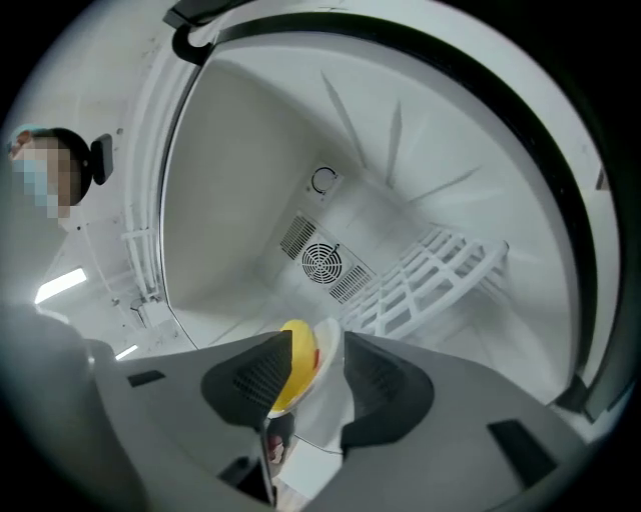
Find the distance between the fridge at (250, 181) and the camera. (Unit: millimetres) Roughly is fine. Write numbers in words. one hundred eighty millimetres
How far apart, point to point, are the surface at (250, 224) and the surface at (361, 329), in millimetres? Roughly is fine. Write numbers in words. two hundred thirty-one millimetres
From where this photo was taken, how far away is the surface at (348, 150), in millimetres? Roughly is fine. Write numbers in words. one hundred fifty-nine millimetres
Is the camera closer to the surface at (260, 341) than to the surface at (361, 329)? yes
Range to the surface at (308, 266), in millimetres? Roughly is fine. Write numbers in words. two hundred ninety-five millimetres
